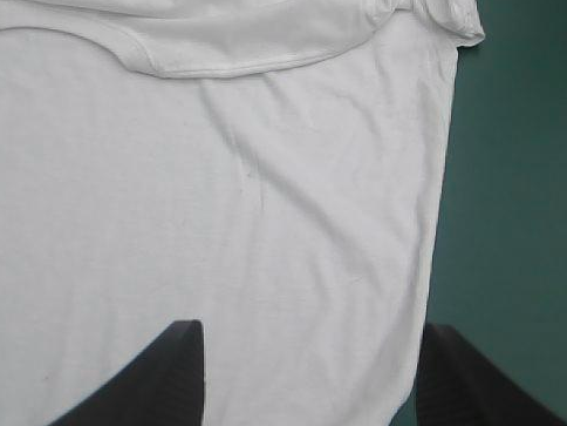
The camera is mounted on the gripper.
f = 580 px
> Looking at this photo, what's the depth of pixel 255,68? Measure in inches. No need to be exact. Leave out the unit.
19
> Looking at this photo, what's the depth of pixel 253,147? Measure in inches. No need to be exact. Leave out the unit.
18
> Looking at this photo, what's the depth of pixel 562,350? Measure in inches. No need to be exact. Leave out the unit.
15
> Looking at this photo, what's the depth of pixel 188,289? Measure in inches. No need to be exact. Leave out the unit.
17
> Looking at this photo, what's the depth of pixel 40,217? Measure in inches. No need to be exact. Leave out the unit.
18
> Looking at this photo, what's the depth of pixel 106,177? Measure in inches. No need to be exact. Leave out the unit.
18
